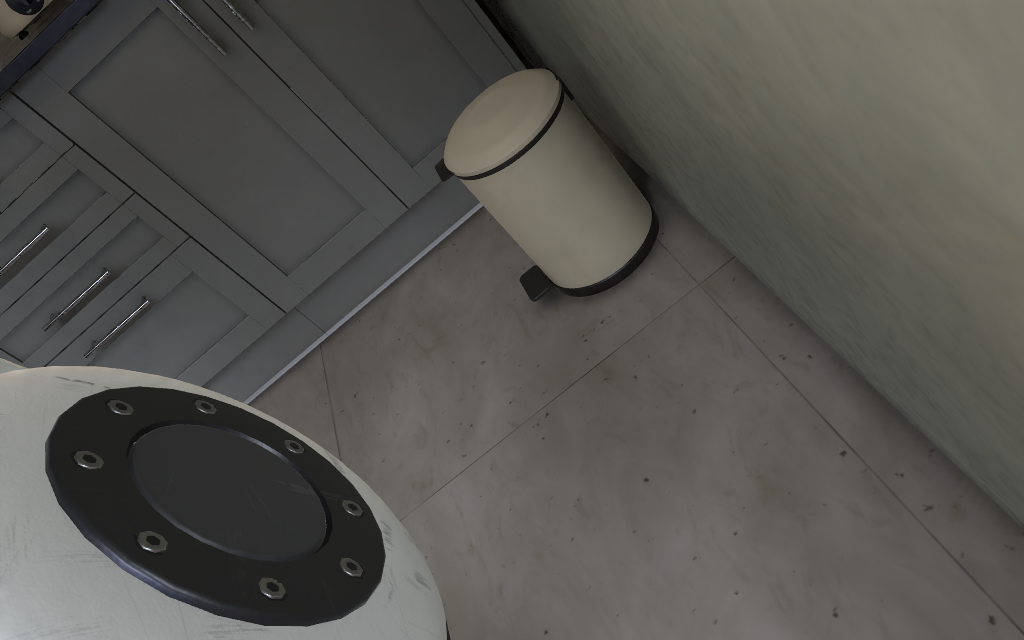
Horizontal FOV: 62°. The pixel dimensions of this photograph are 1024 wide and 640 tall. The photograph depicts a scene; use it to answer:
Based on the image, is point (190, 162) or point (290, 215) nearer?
point (190, 162)

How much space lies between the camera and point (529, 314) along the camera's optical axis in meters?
1.727

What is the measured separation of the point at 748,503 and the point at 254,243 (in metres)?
1.258

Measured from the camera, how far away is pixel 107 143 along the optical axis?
1.726 meters

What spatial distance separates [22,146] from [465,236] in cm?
94.5

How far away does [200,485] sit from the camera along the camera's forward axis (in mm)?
131

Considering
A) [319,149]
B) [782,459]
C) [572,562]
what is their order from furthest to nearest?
[319,149] → [572,562] → [782,459]

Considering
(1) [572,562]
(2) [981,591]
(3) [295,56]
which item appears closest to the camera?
(2) [981,591]

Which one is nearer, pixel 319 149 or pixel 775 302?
pixel 775 302

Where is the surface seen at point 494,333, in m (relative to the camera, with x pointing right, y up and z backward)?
(-0.036, -0.028, -1.759)

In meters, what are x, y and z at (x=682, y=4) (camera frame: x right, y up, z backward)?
(0.129, 0.238, -0.646)

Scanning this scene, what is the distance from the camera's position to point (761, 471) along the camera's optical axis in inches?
46.80

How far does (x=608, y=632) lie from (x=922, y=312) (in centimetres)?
69.6

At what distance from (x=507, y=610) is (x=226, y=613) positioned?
4.142ft

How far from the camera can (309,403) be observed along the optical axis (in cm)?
203.4

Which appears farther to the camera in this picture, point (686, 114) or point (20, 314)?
point (20, 314)

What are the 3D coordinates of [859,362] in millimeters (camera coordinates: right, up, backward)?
(453, -55, -1117)

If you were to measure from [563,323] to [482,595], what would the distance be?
1.764 ft

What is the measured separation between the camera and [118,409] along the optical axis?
0.137 m

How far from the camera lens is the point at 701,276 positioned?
4.904ft

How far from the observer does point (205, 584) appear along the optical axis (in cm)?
11.3

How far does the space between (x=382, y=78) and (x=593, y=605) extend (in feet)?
3.825

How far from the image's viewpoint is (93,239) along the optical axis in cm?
182.0
